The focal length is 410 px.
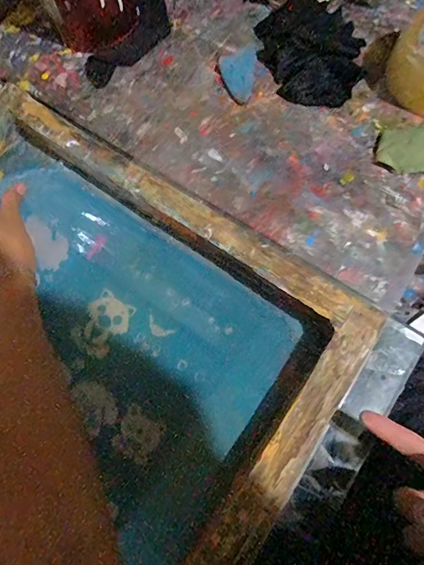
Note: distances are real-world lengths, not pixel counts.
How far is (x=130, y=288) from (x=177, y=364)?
8.7 cm

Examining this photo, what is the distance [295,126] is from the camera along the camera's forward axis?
0.454m

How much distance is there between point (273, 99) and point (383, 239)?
0.199m

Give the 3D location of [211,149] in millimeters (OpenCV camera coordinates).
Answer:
(-1, -145, 445)

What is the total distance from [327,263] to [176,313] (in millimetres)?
156

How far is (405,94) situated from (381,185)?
110 millimetres

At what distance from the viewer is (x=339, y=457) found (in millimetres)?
362

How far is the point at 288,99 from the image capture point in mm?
467

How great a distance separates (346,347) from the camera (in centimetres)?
34.7

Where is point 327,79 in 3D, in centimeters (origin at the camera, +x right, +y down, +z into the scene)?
(12.9, -22.7, 46.0)

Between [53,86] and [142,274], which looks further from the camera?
[53,86]

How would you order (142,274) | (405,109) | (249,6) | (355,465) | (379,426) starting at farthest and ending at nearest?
1. (249,6)
2. (405,109)
3. (142,274)
4. (355,465)
5. (379,426)

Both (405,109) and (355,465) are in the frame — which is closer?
(355,465)

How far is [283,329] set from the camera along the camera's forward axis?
0.391 meters

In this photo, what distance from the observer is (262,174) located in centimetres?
43.8

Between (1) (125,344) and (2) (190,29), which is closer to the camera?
(1) (125,344)

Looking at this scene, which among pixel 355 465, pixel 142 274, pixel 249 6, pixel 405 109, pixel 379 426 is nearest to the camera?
pixel 379 426

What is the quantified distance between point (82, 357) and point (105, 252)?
106 mm

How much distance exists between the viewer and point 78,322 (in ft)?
1.288

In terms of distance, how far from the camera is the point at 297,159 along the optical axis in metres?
0.444

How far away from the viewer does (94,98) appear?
465mm

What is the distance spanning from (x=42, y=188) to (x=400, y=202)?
0.373m

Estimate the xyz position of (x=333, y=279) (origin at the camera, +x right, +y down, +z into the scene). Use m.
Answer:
(0.117, -0.003, 0.404)
